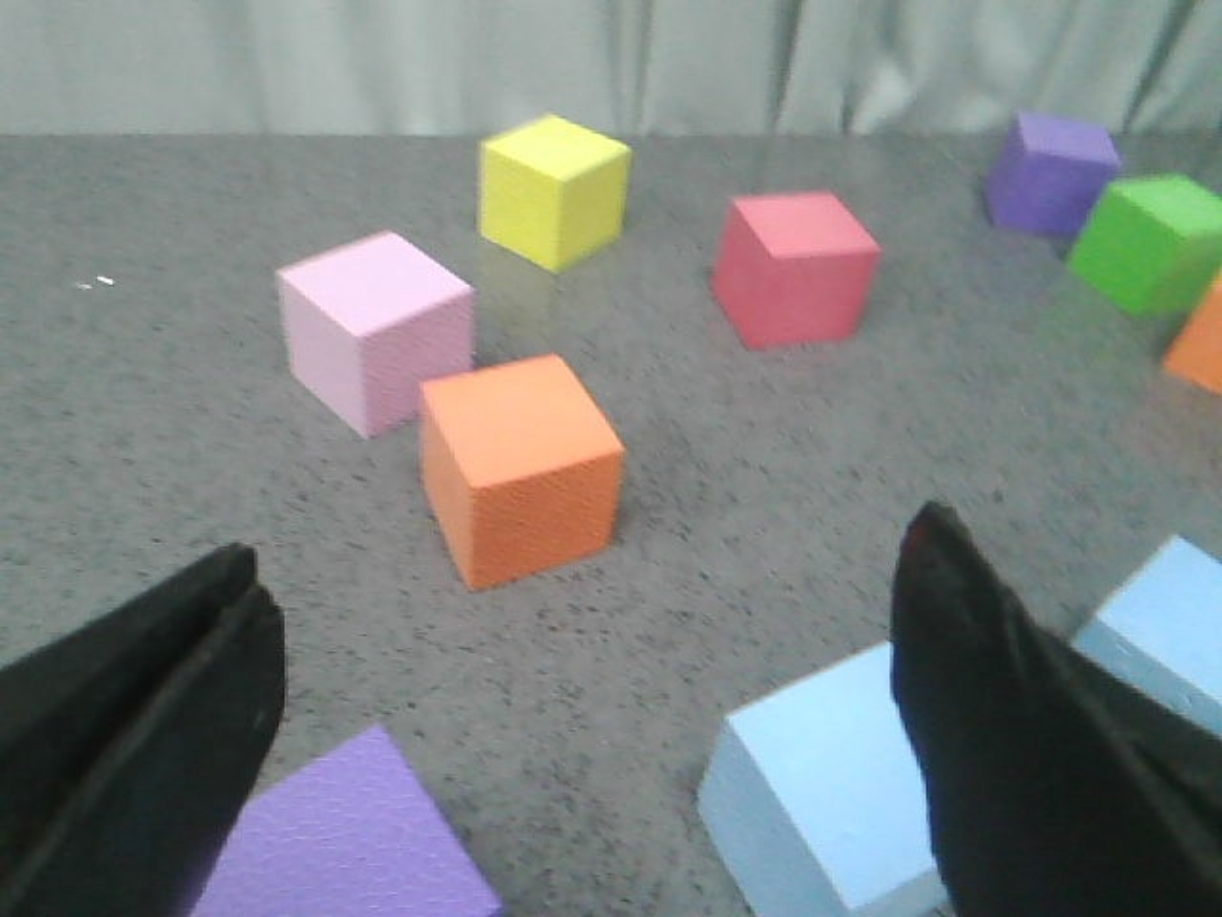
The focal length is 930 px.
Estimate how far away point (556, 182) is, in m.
0.500
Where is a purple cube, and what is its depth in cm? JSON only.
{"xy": [1054, 167], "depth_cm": 59.4}
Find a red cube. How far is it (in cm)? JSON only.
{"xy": [799, 258], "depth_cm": 46.2}
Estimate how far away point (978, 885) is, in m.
0.087
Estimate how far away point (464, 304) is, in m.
0.414
